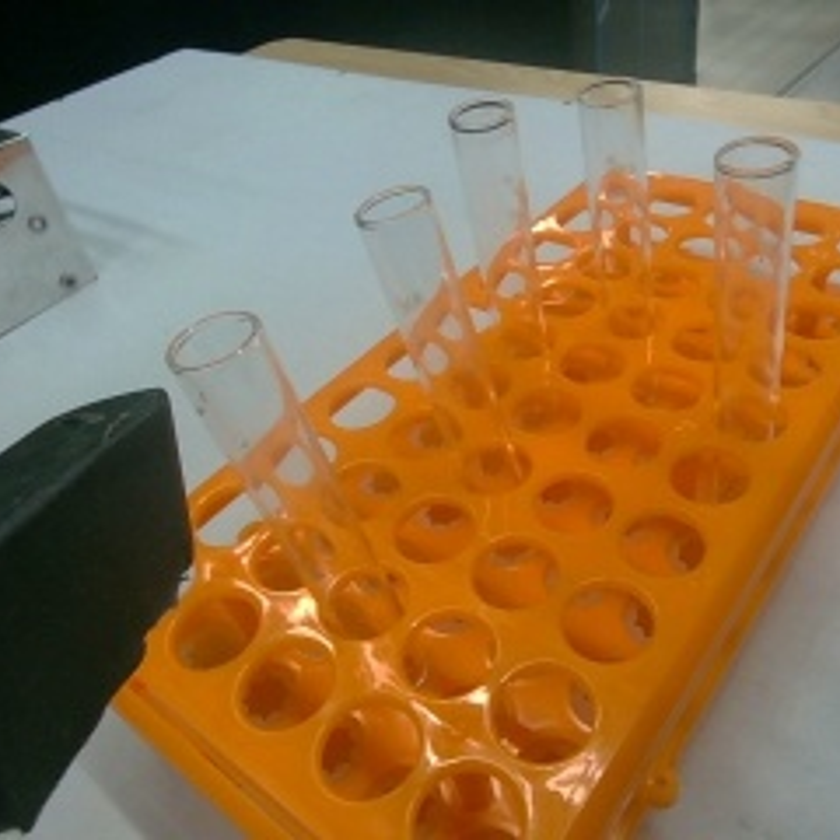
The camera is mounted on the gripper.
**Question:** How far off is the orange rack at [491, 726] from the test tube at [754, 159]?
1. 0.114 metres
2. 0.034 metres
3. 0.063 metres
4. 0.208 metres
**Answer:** 1

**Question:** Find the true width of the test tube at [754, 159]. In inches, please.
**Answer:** 0.5 inches.

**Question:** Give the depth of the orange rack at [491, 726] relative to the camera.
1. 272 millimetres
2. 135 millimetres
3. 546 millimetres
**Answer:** 2

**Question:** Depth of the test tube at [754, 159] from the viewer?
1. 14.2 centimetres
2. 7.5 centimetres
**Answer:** 1

